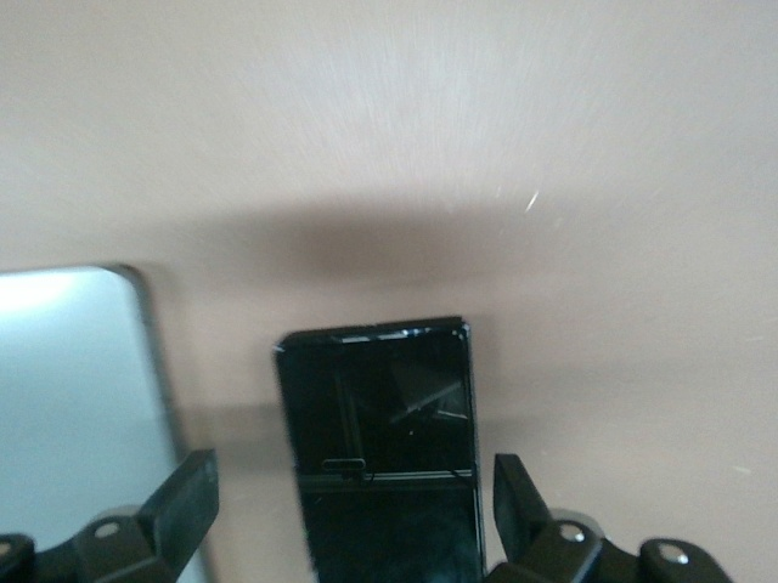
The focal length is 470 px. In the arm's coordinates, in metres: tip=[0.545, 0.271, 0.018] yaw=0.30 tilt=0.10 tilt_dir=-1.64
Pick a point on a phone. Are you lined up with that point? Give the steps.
Phone: pixel (378, 443)
Spot straight below the gripper: (363, 450)
Offset right in the image ≈ 0.006 m
Offset up in the image ≈ 0.002 m
Image right, in the arm's axes = (cos(yaw), sin(yaw)) = (cos(0.30), sin(0.30)) = (0.955, 0.296)
Image up, in the arm's axes = (-sin(yaw), cos(yaw)) = (-0.296, 0.955)
Move = offset right · image right + offset up · image up = 0.006 · (0.955, 0.296) + 0.002 · (-0.296, 0.955) = (0.005, 0.004) m
New position = tip + move = (0.545, 0.271) + (0.005, 0.004) = (0.550, 0.275) m
Distance to move = √(0.005² + 0.004²) = 0.006 m
Lined up (within 0.02 m)? 0.006 < 0.02, so yes
